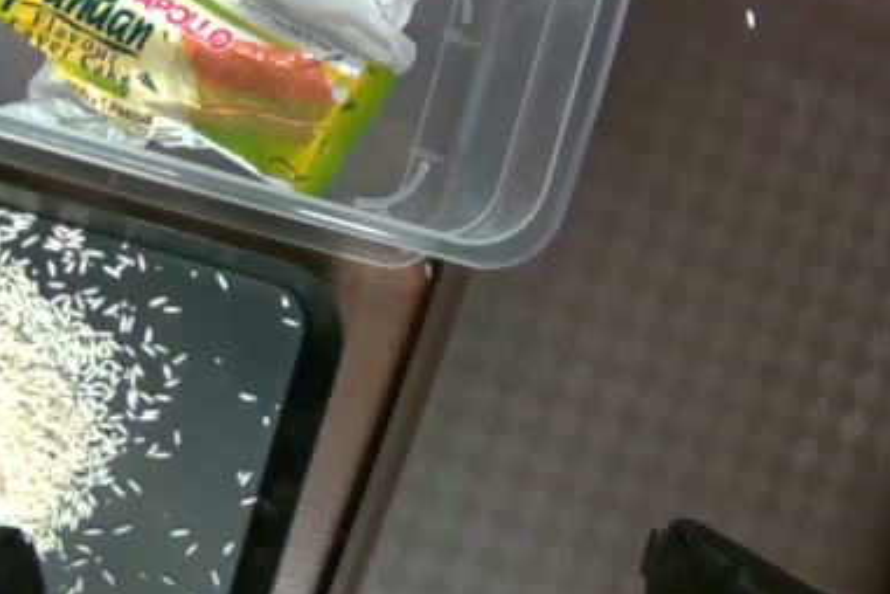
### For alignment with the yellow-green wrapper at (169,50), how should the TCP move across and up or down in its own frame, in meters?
left by 0.055m, up by 0.035m

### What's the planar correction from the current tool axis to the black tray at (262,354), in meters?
left by 0.028m, down by 0.075m

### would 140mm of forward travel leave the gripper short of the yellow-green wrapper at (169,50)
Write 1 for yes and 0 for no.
1

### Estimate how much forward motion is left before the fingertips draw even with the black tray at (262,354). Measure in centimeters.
17.9cm

